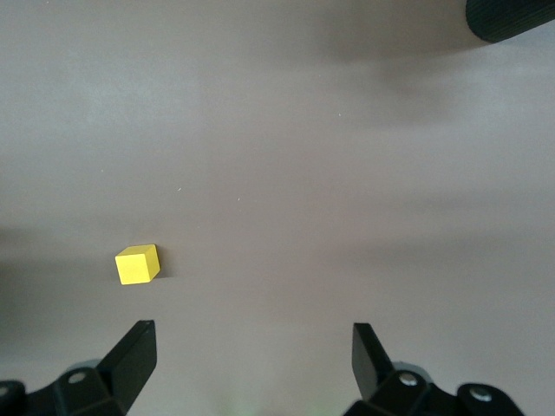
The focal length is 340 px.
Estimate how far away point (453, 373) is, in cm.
62.6
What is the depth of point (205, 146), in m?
0.537
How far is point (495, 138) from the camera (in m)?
0.526
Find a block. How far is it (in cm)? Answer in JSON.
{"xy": [137, 264], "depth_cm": 53.3}
